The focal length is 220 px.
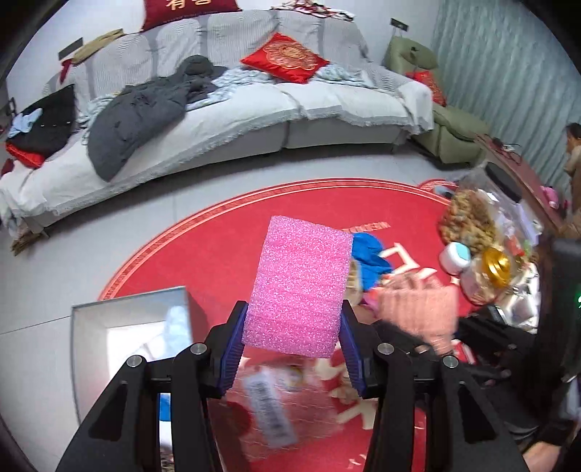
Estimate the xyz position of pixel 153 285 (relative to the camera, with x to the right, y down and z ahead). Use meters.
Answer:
(-0.242, 0.064, 0.331)

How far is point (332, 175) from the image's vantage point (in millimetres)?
1213

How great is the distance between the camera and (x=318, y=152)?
52.54 inches

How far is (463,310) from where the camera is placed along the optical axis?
0.34 metres

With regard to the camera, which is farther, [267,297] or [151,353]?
[151,353]

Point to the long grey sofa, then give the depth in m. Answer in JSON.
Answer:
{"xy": [225, 120], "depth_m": 0.808}

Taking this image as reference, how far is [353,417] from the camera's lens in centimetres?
24.2

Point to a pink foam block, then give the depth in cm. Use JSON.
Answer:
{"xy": [301, 283], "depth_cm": 10.7}

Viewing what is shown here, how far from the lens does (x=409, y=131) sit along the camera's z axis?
118.5cm

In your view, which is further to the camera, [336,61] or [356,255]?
[336,61]

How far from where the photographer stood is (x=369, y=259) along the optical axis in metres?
0.36

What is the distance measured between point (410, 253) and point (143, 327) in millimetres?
509

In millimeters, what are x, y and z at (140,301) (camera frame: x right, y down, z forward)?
(-194, 67, 232)

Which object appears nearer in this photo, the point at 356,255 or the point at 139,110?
the point at 356,255

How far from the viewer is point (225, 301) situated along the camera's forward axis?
0.33 m

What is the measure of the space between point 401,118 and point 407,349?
4.595ft

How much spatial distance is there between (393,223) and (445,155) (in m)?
1.40

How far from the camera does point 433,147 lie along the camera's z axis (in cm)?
132.0

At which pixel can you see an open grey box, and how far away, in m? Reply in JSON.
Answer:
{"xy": [131, 326], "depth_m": 0.282}

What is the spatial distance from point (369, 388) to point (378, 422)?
1.7cm
